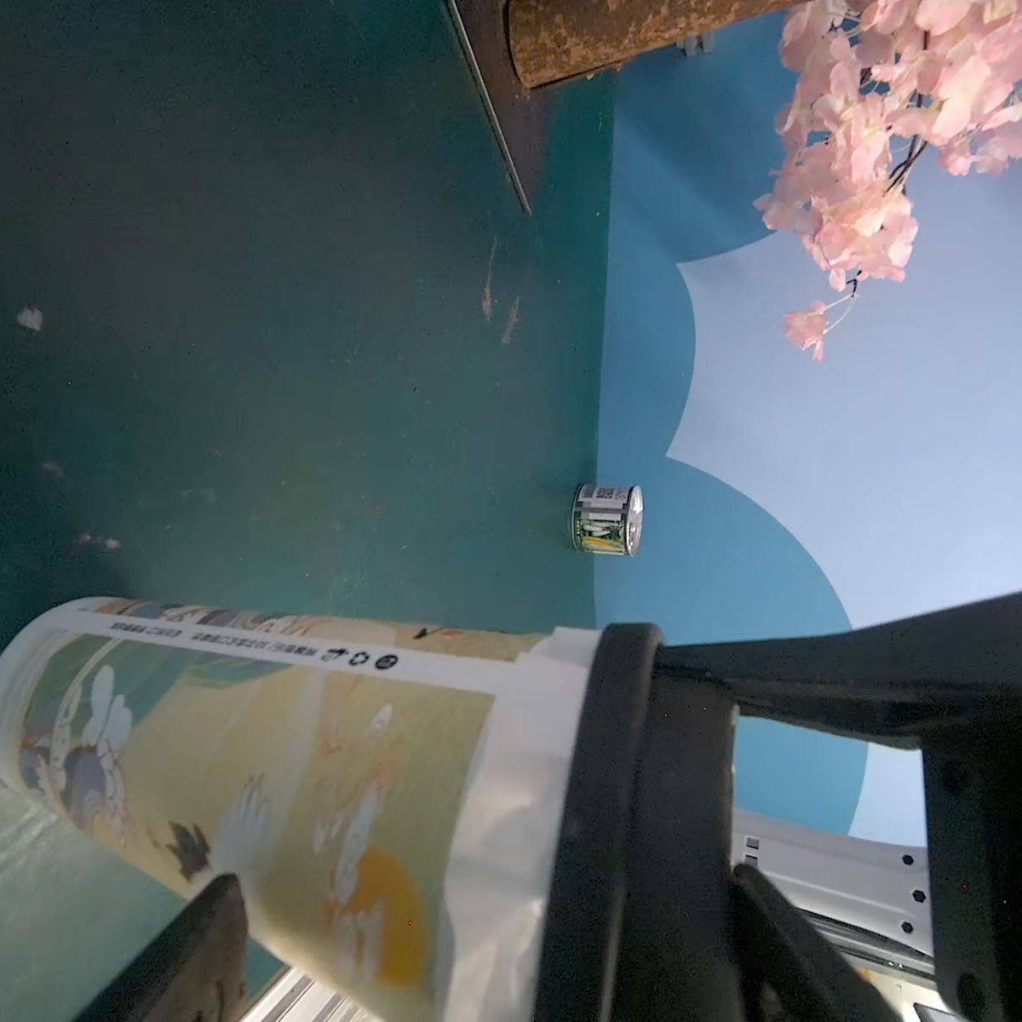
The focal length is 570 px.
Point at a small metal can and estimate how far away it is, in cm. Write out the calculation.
Position in the image: (605, 523)
Edges: (604, 554), (609, 487)
Size in pixels = √((609 − 604)² + (554 − 487)²) = 67 px
Actual size ≈ 6.6 cm
Distance = focal length × actual size ÷ size in pixels = 570 × 6.6 ÷ 67 = 56.1 cm
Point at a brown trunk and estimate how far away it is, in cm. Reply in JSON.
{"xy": [571, 37], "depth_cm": 35.5}
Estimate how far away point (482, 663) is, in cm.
10.5
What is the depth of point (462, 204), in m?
0.34
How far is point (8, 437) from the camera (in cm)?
15.3
